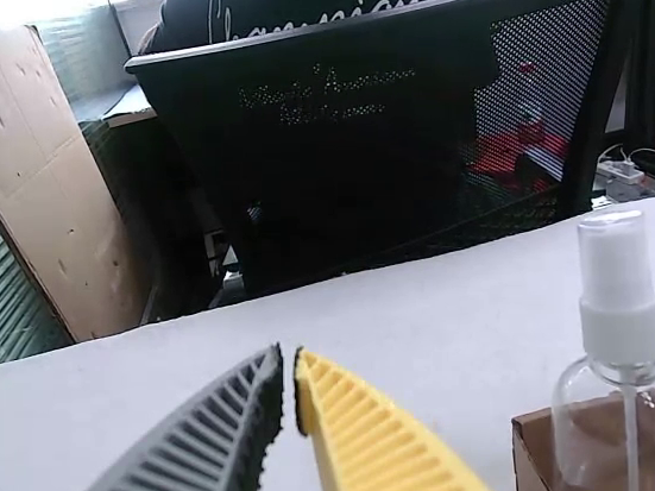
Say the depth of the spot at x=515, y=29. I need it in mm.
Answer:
485
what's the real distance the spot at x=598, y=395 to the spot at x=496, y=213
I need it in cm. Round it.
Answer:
48
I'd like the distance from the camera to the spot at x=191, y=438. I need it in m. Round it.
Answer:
0.10
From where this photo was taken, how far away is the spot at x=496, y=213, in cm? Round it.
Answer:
63
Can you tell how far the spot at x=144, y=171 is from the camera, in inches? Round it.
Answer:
55
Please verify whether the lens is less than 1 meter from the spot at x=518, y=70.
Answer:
Yes
